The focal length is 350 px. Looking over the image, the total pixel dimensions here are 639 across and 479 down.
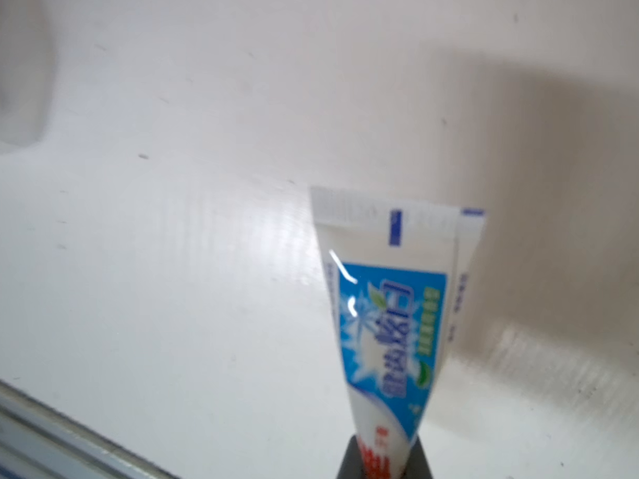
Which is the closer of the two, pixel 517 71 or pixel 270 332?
pixel 517 71

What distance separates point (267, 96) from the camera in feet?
0.380

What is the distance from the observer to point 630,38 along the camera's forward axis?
0.077 metres

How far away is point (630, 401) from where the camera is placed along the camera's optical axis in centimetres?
9.7

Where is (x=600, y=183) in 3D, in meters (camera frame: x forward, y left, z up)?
(0.086, -0.078, 0.015)

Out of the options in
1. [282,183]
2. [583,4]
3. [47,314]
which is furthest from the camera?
[47,314]

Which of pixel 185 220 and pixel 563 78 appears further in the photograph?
pixel 185 220

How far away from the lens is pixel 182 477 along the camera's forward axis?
18.8 centimetres

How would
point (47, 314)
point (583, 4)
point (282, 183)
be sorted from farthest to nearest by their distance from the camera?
point (47, 314), point (282, 183), point (583, 4)

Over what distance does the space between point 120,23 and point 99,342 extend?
0.414 feet

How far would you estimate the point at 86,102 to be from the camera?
0.143 meters

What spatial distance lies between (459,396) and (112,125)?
0.155 metres

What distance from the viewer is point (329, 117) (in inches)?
4.31

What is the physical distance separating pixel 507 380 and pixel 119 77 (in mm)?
165

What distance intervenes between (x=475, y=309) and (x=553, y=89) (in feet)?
0.211

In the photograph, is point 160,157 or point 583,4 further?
point 160,157

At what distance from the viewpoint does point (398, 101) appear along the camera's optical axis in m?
0.100

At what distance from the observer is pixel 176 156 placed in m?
0.135

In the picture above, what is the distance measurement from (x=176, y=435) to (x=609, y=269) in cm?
19.4

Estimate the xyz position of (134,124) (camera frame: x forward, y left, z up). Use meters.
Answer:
(0.138, 0.063, 0.038)

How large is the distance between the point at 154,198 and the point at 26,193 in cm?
6.3

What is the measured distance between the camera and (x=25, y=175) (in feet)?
0.540

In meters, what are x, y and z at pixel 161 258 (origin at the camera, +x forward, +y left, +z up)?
(0.151, 0.060, -0.007)
